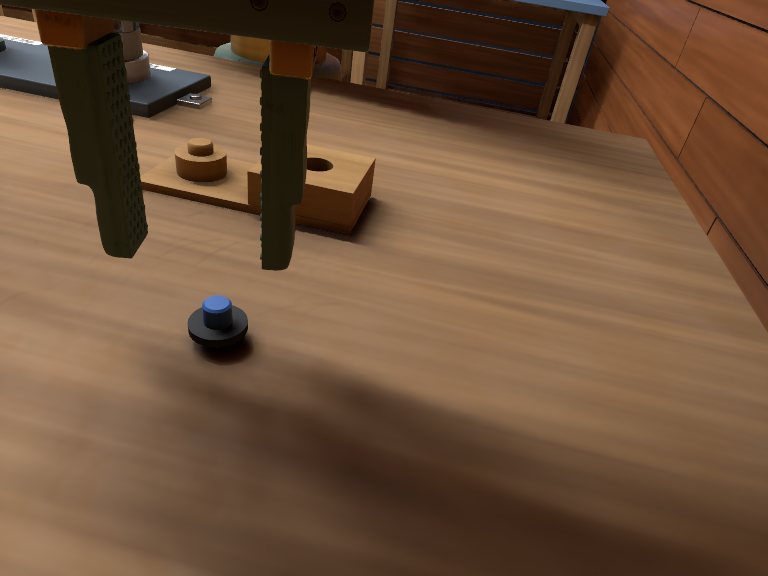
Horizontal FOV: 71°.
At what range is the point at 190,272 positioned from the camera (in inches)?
10.74

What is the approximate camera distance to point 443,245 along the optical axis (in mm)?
330

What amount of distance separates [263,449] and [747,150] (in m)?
1.005

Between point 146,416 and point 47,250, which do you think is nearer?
point 146,416

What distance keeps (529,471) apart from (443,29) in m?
2.739

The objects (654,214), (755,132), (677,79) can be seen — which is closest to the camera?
(654,214)

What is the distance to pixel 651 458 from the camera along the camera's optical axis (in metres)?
0.212

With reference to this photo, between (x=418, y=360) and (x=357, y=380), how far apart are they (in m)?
0.031

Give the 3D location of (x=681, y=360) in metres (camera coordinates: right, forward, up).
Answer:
(0.148, 0.266, -0.036)

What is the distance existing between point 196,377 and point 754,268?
0.871m

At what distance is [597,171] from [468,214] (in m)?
0.175

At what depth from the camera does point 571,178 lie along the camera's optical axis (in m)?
0.451

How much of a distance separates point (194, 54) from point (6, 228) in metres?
0.413

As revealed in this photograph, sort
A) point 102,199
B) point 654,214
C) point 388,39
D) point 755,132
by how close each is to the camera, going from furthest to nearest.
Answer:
point 388,39 → point 755,132 → point 654,214 → point 102,199

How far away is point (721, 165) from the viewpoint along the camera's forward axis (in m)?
0.976

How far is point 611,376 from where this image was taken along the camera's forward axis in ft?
0.818

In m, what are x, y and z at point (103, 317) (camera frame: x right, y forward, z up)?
(-0.125, 0.237, -0.013)

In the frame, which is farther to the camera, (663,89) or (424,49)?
(424,49)

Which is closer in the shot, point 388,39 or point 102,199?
point 102,199

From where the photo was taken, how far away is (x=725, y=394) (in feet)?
0.818

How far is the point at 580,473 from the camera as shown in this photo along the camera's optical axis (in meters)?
0.201

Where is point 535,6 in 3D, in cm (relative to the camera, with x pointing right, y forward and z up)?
(67.2, 237.0, 124.9)

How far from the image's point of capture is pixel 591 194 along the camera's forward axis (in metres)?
0.428
